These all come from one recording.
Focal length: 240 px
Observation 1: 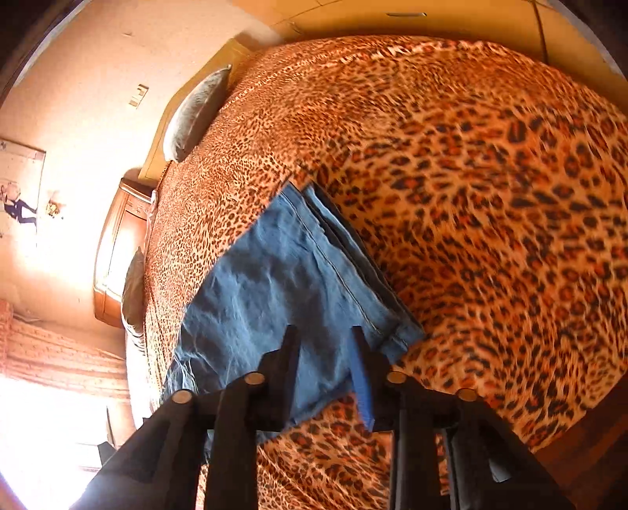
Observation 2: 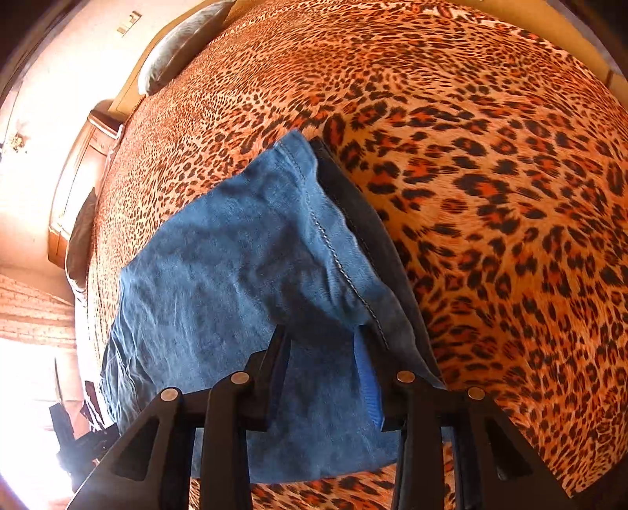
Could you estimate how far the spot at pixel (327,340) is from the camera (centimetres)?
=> That's 12.9 cm.
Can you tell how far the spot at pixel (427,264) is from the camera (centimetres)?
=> That's 11.8 cm.
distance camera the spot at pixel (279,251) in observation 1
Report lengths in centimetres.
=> I'd estimate 27.5 cm.
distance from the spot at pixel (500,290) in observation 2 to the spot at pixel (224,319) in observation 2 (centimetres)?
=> Looks like 17.1 cm.
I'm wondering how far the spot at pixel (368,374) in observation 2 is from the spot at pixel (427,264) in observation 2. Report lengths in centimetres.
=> I'd say 6.6 cm.
